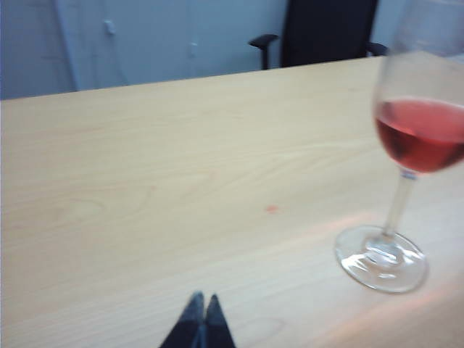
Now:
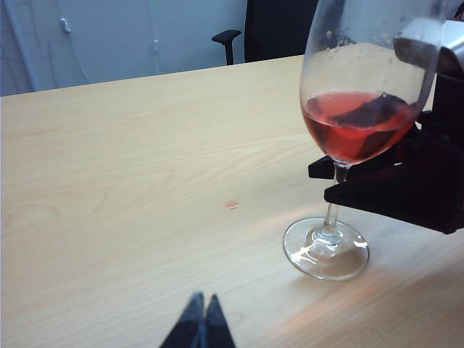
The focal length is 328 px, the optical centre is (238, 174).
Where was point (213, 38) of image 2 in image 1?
[249, 43]
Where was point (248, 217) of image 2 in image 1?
[291, 223]
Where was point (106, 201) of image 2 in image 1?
[149, 199]
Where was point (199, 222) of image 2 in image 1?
[242, 225]
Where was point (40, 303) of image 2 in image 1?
[87, 296]
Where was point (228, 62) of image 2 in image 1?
[263, 67]
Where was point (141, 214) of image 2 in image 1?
[183, 213]
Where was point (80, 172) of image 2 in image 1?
[124, 169]
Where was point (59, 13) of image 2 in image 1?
[104, 14]
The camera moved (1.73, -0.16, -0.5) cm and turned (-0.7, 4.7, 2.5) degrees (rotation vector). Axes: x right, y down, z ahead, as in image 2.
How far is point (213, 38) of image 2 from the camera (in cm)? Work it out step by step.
Match in image 1: (249, 43)
Lens distortion: small
With the camera's turn undone = (249, 43) rotated by (0.7, -4.7, -2.5) degrees = (216, 38)
Parallax in x = 216 - 213 = 3 px, too small to triangulate
Depth by eye: about 161.2 cm
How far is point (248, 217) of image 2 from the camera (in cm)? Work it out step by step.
Match in image 1: (291, 223)
Lens distortion: small
With the camera's turn undone = (291, 223) rotated by (0.7, -4.7, -2.5) degrees = (266, 217)
Parallax in x = 266 - 248 = 18 px
Pixels from centre = 266 - 238 = 28 px
Depth = (focal length * move right - pixels from centre * move ahead) / parallax = (328 * 1.73 - 28 * (-0.5)) / 18 = (567.44 - (-14)) / 18 = 581.44 / 18 = 32.3 cm
